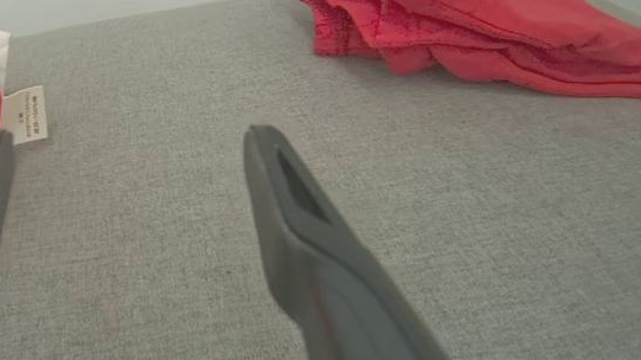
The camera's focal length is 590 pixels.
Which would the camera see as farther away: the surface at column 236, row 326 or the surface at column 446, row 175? the surface at column 446, row 175
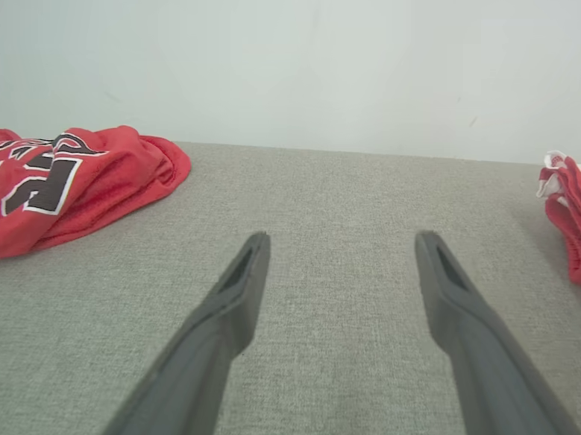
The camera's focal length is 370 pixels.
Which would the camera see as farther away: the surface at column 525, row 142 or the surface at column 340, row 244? the surface at column 525, row 142
